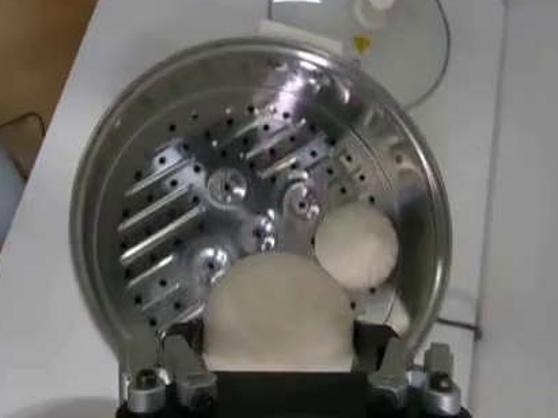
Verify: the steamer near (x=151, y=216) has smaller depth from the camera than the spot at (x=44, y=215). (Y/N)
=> Y
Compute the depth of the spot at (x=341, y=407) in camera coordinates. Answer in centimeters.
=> 14.9 cm
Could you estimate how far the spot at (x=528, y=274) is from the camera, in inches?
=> 21.3 in
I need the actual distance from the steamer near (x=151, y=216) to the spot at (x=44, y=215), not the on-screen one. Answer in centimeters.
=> 20.3 cm
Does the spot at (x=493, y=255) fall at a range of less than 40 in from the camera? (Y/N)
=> Y
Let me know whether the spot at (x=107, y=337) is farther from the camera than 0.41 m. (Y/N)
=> N
